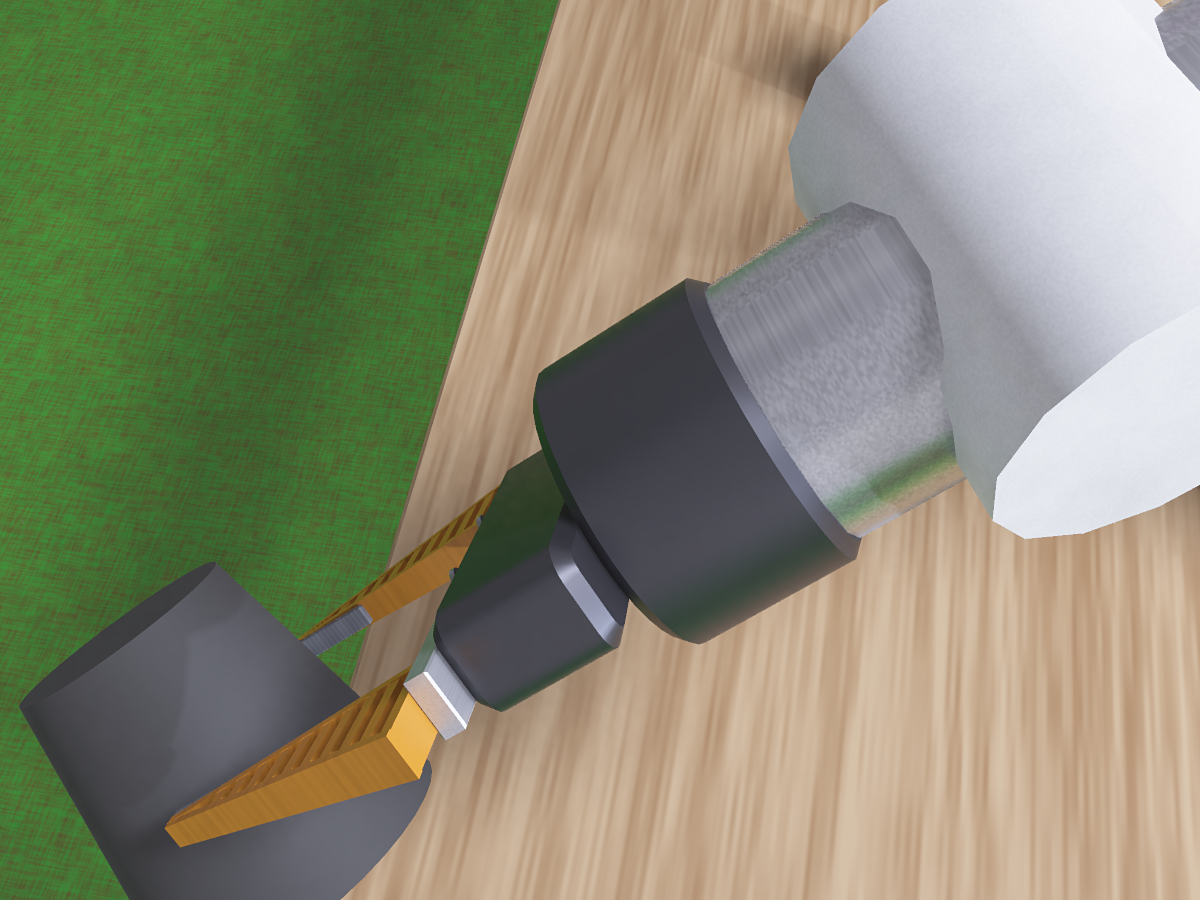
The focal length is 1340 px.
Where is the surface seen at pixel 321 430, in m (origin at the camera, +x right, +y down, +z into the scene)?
(-0.353, -0.025, 1.697)

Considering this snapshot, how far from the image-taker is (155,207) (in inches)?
75.08

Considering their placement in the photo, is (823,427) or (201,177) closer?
(823,427)

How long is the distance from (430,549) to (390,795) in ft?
0.24

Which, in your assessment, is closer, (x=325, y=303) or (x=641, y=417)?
(x=641, y=417)

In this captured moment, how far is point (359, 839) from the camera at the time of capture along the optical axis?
1.057 ft

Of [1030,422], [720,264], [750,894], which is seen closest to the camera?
[1030,422]

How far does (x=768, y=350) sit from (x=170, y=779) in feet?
0.56

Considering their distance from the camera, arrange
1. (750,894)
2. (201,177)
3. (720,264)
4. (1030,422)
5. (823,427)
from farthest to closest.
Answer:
(201,177)
(720,264)
(750,894)
(823,427)
(1030,422)

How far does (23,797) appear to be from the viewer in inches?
56.80

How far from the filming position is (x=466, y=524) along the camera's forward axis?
1.238 feet

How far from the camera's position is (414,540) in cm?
54.1

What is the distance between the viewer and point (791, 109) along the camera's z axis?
0.67 metres

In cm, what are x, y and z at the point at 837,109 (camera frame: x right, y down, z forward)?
(5.0, -7.2, 28.2)

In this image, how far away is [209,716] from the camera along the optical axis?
315 mm

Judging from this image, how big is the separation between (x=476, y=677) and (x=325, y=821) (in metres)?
0.07

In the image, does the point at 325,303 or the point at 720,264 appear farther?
the point at 325,303

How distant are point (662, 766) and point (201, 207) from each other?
1603 mm

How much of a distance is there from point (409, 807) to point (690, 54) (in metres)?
0.47

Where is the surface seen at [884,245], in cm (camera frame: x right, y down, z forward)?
(5.7, -4.1, 26.9)

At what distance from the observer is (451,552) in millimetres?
370

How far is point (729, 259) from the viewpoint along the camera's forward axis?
2.034 feet

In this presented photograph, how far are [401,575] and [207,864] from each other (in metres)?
0.09
